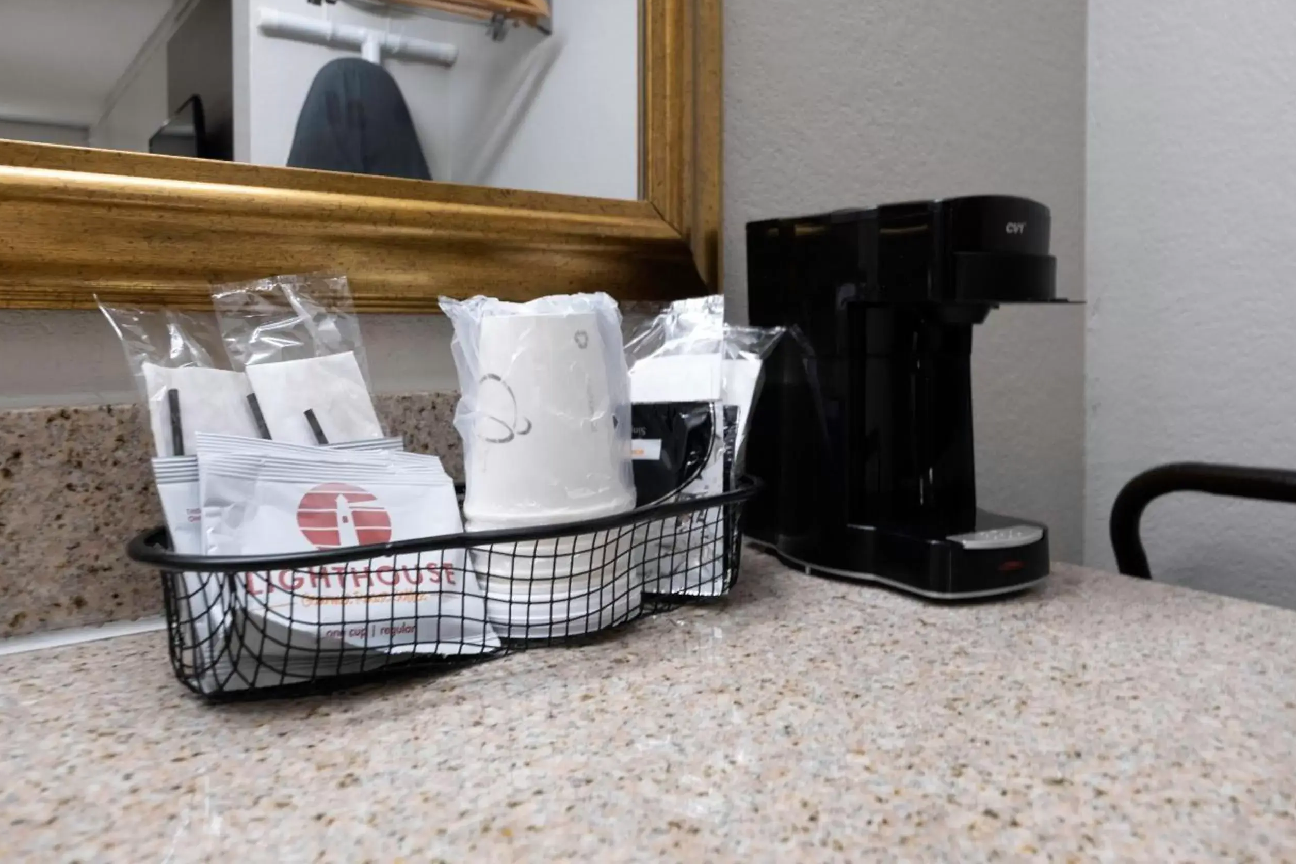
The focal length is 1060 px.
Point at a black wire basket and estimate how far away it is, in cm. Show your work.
Location: (432, 593)
Edges: (167, 630), (739, 552)
Size in the image = √((739 − 167)² + (630 − 552)²) = 577 px
True size ≈ 26.2 cm
Distance = focal length × true size / size in the image = 1060 × 26.2 / 577 = 48.1 cm
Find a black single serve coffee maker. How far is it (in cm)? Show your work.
Location: (889, 390)
Edges: (883, 582), (895, 205)
Size in the image = √((895 − 883)² + (582 − 205)²) = 377 px
True size ≈ 22.8 cm
Distance = focal length × true size / size in the image = 1060 × 22.8 / 377 = 64.1 cm
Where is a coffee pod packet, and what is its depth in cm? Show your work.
Location: (681, 443)
Edges: (678, 301), (684, 592)
Size in the image = √((684 − 678)² + (592 − 301)²) = 291 px
True size ≈ 16.2 cm
Distance = focal length × true size / size in the image = 1060 × 16.2 / 291 = 59.0 cm
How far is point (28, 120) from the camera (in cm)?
54.8
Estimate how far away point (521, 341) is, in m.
0.518
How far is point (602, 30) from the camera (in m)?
0.745
